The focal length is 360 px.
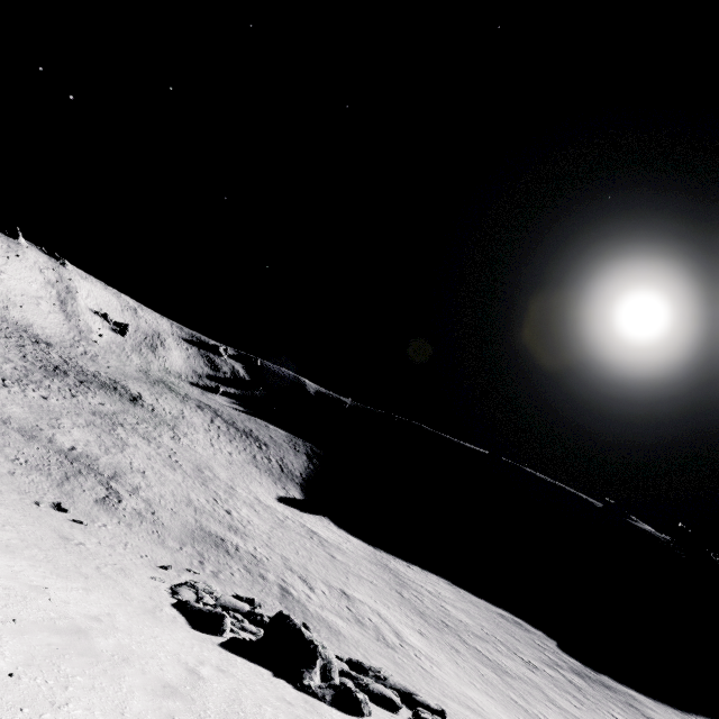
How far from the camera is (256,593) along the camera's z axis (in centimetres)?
1778

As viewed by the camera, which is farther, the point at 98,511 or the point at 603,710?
the point at 603,710

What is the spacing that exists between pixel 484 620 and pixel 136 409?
47.6m

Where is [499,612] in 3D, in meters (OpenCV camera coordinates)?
(15.48, 28.03, 39.78)

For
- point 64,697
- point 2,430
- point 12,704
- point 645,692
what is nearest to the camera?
point 12,704

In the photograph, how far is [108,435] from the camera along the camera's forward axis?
1319 inches

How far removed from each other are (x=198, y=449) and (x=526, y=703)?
40811 millimetres

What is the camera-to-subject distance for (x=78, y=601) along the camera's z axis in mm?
7680

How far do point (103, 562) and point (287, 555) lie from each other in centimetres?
1617

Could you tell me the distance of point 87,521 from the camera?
16.7 metres

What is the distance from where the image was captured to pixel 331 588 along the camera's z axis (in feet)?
79.7

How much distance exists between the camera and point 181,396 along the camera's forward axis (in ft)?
229

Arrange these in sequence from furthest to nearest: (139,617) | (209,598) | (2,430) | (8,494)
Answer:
1. (2,430)
2. (8,494)
3. (209,598)
4. (139,617)

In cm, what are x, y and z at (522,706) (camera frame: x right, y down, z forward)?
(958, 2031, 2106)

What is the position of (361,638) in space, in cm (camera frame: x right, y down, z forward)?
(9, 1449, 1866)

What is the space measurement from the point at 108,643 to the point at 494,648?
3276 centimetres

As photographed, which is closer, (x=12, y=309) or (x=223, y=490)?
(x=223, y=490)

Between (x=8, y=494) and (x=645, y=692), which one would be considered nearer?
(x=8, y=494)

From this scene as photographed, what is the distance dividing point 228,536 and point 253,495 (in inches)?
690

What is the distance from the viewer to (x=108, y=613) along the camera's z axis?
7789 mm

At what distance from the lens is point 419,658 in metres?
20.1

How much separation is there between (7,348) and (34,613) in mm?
55533

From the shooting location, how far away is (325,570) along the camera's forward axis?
89.5ft
